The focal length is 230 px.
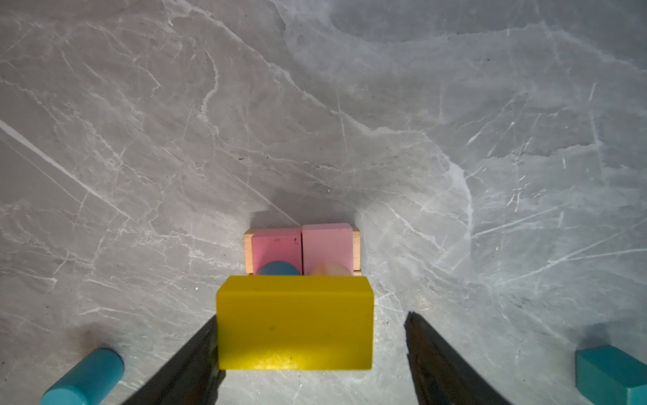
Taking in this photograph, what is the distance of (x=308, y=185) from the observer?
6.20 inches

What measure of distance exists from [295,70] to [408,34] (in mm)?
78

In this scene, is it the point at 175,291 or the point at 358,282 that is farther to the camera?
the point at 175,291

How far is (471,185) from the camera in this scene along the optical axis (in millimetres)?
159

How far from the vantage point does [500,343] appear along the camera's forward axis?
171 millimetres

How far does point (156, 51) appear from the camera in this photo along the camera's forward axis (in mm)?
148

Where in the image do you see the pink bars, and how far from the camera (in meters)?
[327, 241], 0.131 meters

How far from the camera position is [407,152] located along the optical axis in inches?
6.16

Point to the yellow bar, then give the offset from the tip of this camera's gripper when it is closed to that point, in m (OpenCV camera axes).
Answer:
(294, 326), offset (-0.007, -0.005, -0.009)

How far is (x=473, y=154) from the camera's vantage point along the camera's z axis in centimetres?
15.7

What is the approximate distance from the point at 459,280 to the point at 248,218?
159 millimetres

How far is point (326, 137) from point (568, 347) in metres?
0.236

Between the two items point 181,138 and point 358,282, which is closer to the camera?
point 358,282

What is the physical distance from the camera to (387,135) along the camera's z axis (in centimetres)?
15.5

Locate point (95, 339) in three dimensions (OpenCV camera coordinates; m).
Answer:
(-0.162, 0.098, 0.165)

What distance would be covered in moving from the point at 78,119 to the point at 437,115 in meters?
0.242

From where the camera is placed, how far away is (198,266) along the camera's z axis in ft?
0.529

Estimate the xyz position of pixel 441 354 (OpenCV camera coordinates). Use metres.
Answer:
(0.039, 0.046, 0.070)
